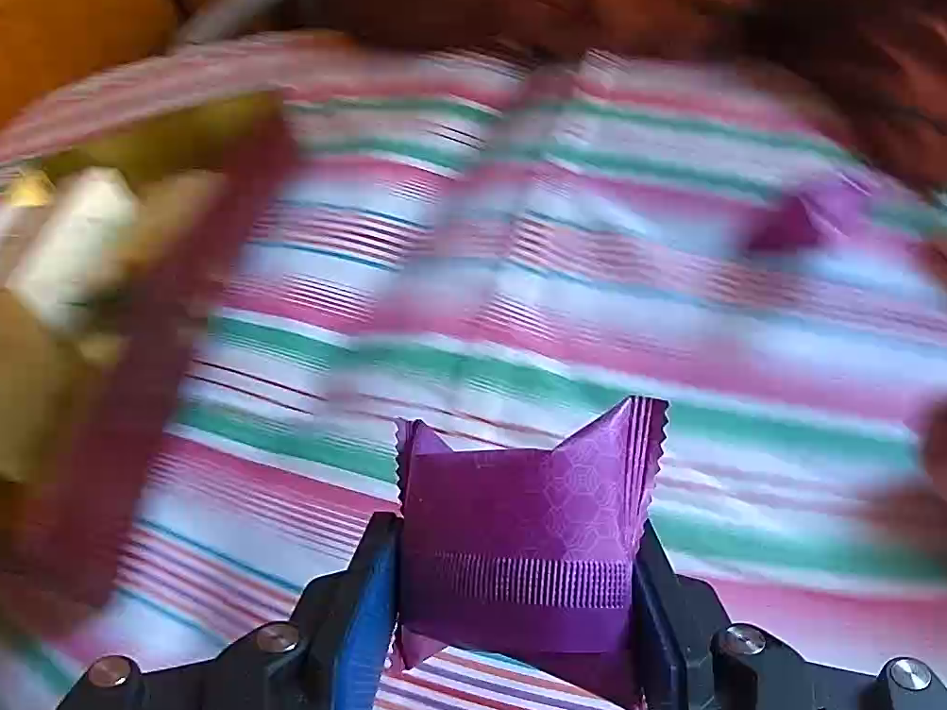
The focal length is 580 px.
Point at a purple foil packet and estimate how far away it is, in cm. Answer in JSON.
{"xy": [517, 546], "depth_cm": 9.1}
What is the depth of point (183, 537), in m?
0.19
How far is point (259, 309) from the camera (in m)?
0.25
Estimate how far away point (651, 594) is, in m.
0.09
